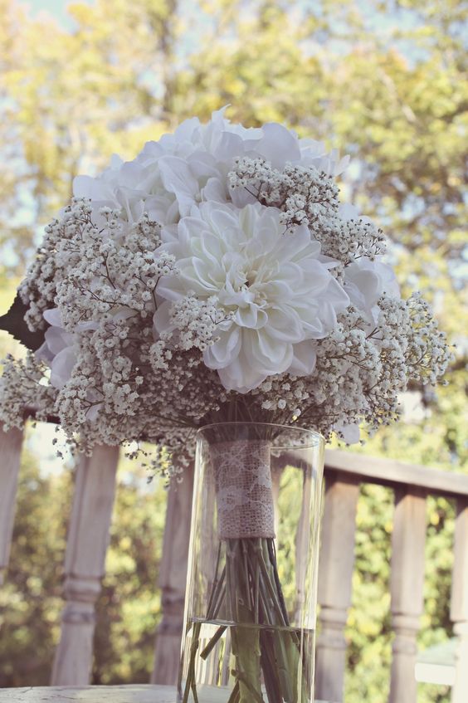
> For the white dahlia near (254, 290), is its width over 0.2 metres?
No.
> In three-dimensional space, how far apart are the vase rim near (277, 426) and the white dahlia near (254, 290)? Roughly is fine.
0.13 metres.
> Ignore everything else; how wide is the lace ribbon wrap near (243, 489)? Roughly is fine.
0.05 metres.
